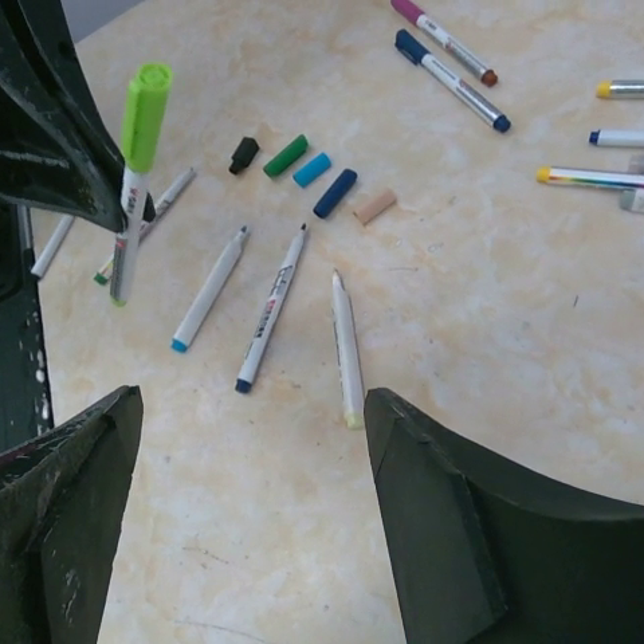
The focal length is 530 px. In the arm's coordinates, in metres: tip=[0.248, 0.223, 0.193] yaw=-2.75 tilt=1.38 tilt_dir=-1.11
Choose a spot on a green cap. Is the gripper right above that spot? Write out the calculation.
Green cap: at (150, 86)
Spot straight below the gripper: (362, 503)
Offset right in the picture: about -0.026 m
Offset up in the picture: about 0.100 m
Picture right, in the arm's axes = (cos(yaw), sin(yaw)) = (cos(-2.75), sin(-2.75)) = (-0.924, -0.382)
Picture up, in the arm's axes = (-sin(yaw), cos(yaw)) = (0.382, -0.924)
Move = offset right * picture right + offset up * picture up = -0.026 * (-0.924, -0.382) + 0.100 * (0.382, -0.924) = (0.062, -0.082) m
Goal = tip + move = (0.248, 0.223) + (0.062, -0.082) = (0.310, 0.141) m
Distance to move = sqrt(0.062^2 + (-0.082)^2) = 0.103 m
Lined up (within 0.02 m)? 0.103 >= 0.02, so no
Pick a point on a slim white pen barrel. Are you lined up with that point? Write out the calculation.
Slim white pen barrel: at (344, 321)
Spot straight below the gripper: (362, 503)
Offset right in the picture: about -0.001 m
Offset up in the picture: about 0.113 m
Picture right, in the arm's axes = (cos(yaw), sin(yaw)) = (cos(-2.75), sin(-2.75)) = (-0.924, -0.382)
Picture up, in the arm's axes = (-sin(yaw), cos(yaw)) = (0.382, -0.924)
Move = offset right * picture right + offset up * picture up = -0.001 * (-0.924, -0.382) + 0.113 * (0.382, -0.924) = (0.044, -0.104) m
Goal = tip + move = (0.248, 0.223) + (0.044, -0.104) = (0.292, 0.119) m
Distance to move = sqrt(0.044^2 + (-0.104)^2) = 0.113 m
Lined up (within 0.02 m)? 0.113 >= 0.02, so no
